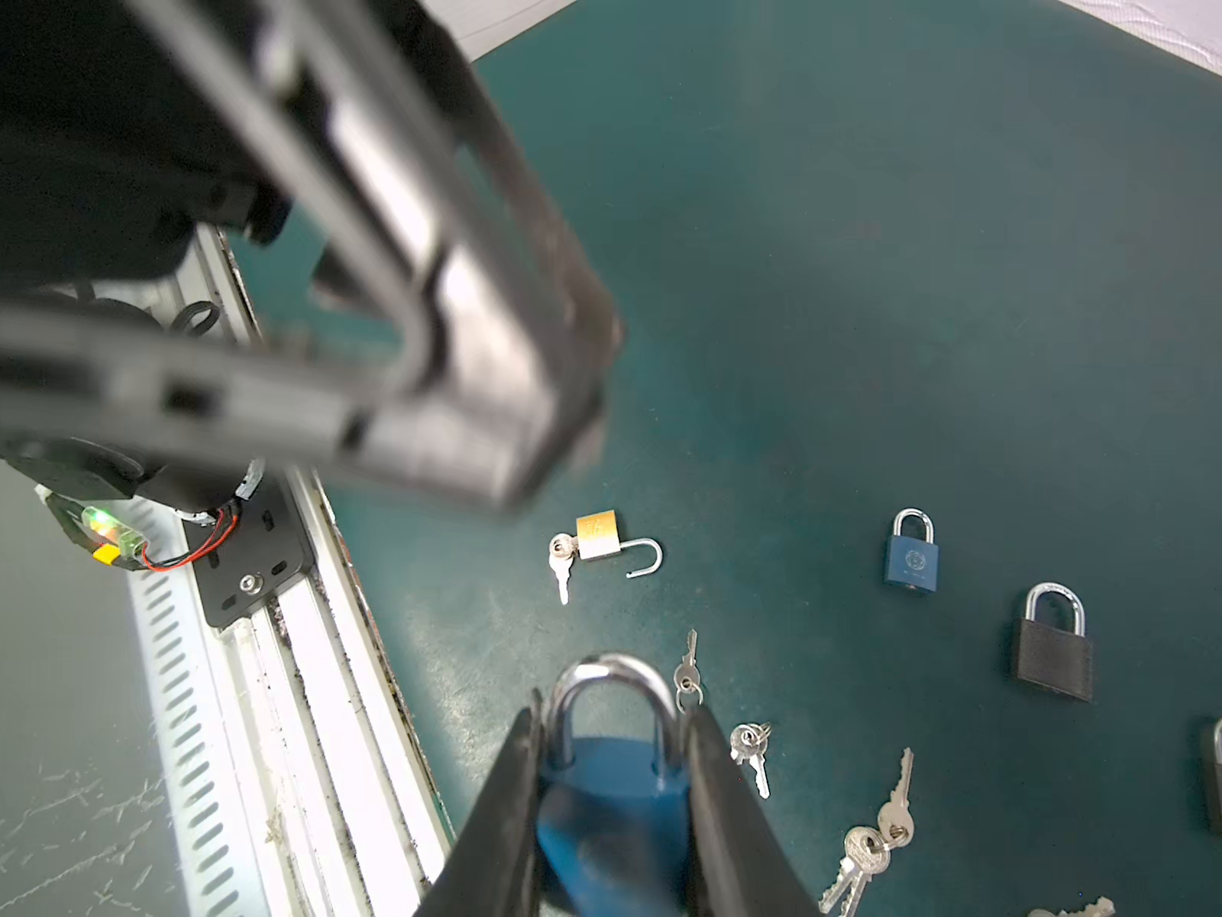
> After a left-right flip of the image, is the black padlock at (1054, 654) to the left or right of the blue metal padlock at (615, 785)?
left
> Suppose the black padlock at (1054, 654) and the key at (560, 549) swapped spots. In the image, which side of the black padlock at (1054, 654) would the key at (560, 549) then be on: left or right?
right
